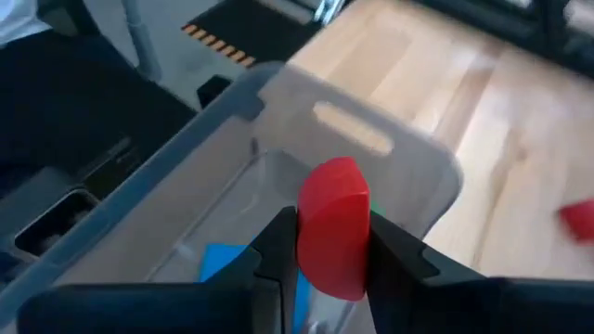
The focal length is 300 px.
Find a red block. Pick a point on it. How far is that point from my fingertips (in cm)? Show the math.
Where the fingertips would meet: pixel (328, 219), depth ≈ 10.9 cm
Red block: pixel (332, 240), depth ≈ 8.7 cm
Forward = object depth − fingertip depth = 8.7 − 10.9 = -2.2 cm
Right of the fingertips ≈ -0.1 cm
Down from the fingertips ≈ 0.2 cm
Straight-line distance = √(forward² + right² + down²) = √((-2.2)² + (-0.1)² + 0.2²) = 2.2 cm
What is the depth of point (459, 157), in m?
0.27
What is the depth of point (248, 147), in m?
0.25
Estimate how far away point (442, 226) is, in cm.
23.1
